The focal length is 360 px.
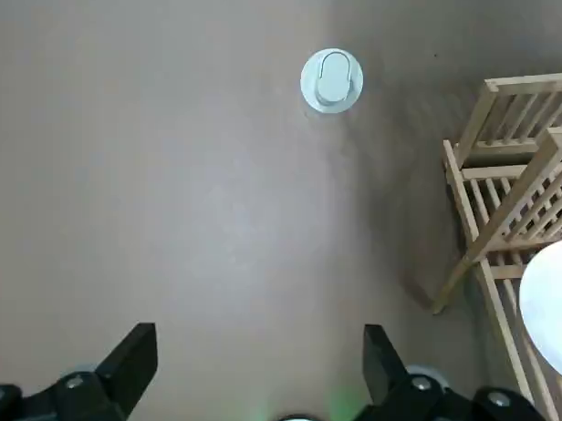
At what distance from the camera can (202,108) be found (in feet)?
1.86

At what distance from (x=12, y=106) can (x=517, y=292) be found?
2.651 ft

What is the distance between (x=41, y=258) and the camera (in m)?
0.63

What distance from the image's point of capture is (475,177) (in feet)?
1.76

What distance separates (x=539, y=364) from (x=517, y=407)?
17.04 inches

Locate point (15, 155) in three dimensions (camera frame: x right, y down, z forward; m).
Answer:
(-0.450, -0.093, 0.594)

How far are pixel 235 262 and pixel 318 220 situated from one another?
0.538ft

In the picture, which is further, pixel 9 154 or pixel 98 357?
pixel 98 357

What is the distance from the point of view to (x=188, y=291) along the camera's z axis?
639 mm

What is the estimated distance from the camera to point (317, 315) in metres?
0.64

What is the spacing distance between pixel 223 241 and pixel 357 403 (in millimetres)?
405

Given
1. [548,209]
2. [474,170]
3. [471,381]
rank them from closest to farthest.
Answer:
[548,209] → [474,170] → [471,381]

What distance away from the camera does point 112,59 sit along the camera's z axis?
555mm

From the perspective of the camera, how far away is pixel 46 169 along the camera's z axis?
0.60 meters

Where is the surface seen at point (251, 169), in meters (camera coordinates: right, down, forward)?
(-0.049, -0.067, 0.586)

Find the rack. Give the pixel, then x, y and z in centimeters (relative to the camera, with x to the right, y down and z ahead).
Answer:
(508, 220), at (24.6, 1.1, 38.0)

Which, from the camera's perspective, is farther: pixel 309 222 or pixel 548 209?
pixel 309 222

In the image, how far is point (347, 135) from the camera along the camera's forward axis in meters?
0.57
